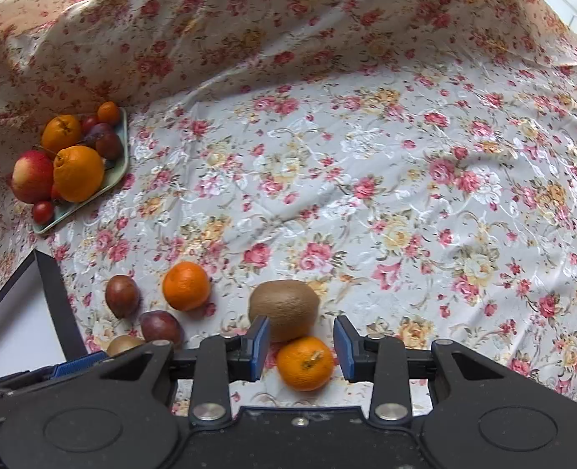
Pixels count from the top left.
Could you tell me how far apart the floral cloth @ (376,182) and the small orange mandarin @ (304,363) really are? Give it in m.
0.174 m.
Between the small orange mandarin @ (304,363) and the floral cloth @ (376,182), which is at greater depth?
The floral cloth.
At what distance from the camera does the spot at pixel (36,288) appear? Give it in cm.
29.5 cm.
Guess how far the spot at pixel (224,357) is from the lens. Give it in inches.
3.1 in.
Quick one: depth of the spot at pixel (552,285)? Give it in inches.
8.4 in.
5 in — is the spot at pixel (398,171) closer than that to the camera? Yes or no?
No.
